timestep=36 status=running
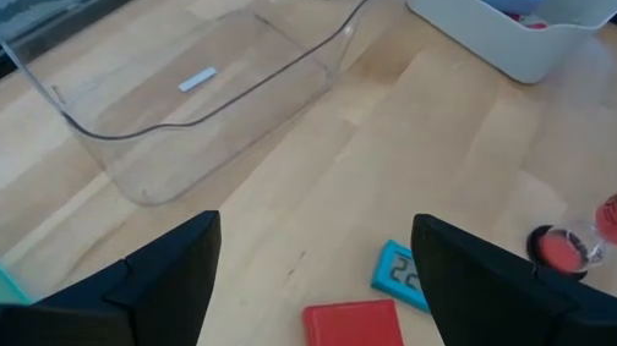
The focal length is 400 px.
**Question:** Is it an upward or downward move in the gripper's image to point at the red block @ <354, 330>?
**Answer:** down

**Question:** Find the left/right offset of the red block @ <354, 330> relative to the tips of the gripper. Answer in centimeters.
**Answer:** 4 to the right

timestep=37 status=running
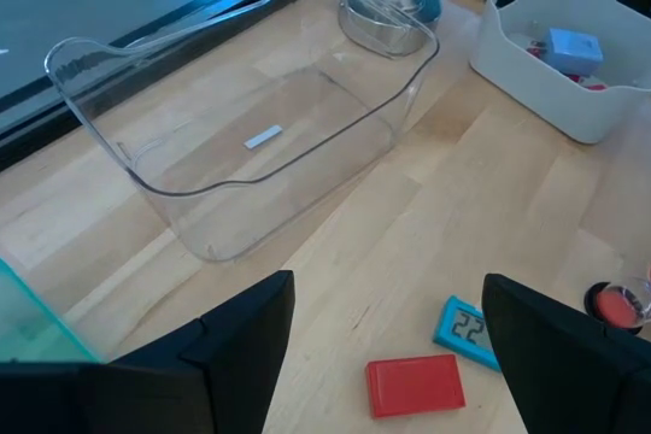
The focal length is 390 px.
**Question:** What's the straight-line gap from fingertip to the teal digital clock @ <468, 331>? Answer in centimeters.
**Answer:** 20

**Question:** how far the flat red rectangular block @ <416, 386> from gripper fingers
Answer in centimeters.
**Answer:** 18

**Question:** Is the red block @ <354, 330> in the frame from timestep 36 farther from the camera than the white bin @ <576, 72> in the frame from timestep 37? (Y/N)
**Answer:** N

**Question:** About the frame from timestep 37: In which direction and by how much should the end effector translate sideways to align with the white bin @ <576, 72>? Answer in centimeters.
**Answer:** 24 to the right

